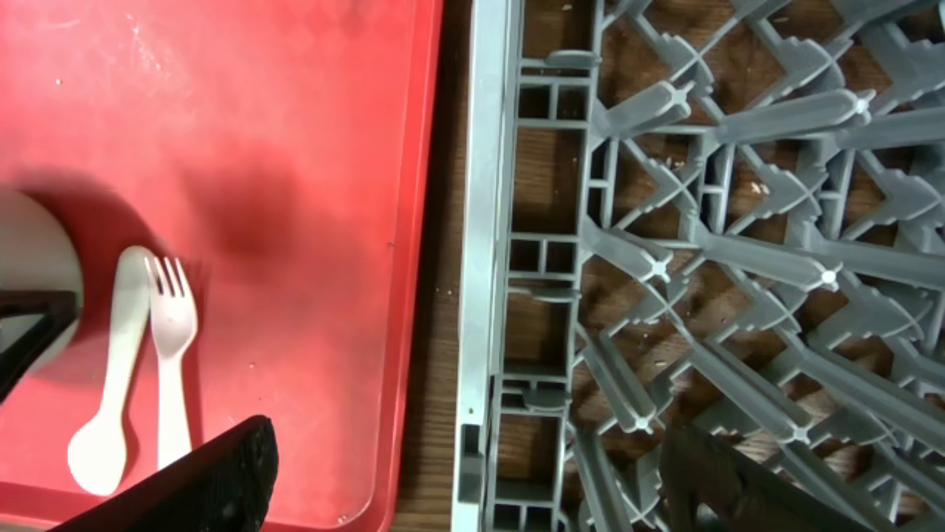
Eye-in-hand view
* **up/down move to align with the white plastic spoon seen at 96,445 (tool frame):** 14.1 centimetres down.
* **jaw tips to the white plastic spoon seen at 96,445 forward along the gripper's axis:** 13.5 centimetres.
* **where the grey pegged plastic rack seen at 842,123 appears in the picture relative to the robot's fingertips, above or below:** Above.
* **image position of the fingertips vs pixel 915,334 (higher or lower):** Lower.
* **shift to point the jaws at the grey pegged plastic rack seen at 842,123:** 11.4 centimetres right; 5.0 centimetres up.
